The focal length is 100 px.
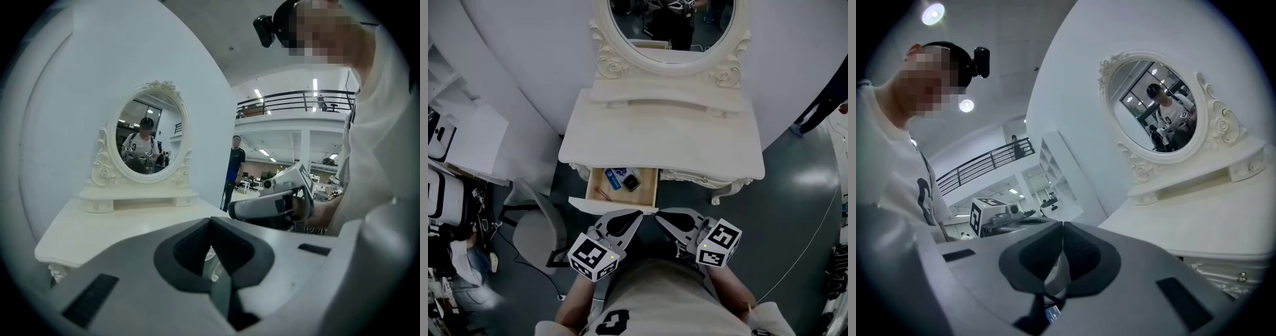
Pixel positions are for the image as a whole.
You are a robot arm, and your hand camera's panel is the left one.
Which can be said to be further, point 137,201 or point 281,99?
point 281,99

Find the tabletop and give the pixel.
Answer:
(99, 227)

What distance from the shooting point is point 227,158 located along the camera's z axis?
114.6cm

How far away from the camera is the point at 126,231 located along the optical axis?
295mm

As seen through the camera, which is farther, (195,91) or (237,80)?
(237,80)

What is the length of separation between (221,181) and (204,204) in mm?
442

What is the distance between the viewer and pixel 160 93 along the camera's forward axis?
1.779 ft

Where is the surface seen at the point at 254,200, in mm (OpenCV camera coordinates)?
(58, 42, 118)

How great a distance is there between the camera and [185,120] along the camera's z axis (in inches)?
27.35

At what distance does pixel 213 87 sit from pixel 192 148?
0.672 metres

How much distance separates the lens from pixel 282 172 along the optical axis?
0.578 feet

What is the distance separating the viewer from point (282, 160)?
4541mm

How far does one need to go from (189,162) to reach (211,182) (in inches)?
13.83

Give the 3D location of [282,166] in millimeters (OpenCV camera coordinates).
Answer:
(3826, -64, 4565)

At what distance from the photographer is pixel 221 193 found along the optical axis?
116.9 centimetres

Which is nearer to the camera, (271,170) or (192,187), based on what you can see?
(192,187)

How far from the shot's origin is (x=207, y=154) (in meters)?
0.916

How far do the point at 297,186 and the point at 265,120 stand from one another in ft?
9.054
